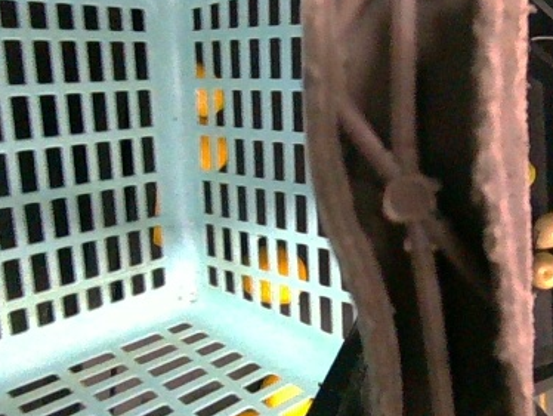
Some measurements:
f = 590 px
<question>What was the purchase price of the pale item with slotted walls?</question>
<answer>The photo cannot show its price.</answer>
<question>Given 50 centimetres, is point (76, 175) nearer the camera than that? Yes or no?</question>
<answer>Yes.</answer>
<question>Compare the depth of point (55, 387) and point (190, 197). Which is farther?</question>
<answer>That's point (190, 197).</answer>
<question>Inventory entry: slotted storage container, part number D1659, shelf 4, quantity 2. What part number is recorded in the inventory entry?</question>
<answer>D1659</answer>
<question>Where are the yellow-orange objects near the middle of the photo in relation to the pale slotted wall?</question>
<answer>They are behind the slotted wall, next to it, and show through its openings.</answer>
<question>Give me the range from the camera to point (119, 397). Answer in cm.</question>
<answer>Looks like 30.8 centimetres.</answer>
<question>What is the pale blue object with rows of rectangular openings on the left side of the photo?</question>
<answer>A plastic basket</answer>
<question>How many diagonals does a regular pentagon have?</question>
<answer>A regular pentagon has five diagonals.</answer>
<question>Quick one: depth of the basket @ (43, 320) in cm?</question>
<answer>It's roughly 33.5 centimetres from the lens.</answer>
